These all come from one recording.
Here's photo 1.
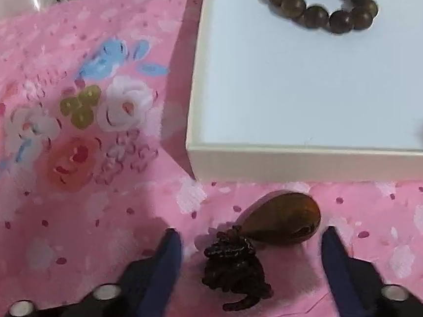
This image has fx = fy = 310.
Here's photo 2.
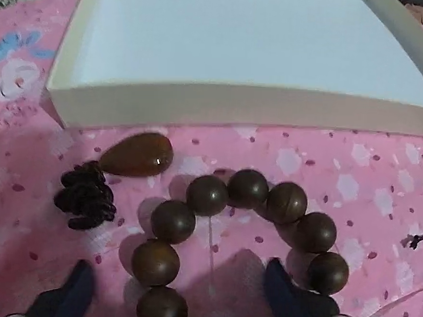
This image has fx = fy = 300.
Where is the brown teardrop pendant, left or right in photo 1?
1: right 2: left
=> 1
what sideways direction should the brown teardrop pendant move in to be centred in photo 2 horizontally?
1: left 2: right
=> 2
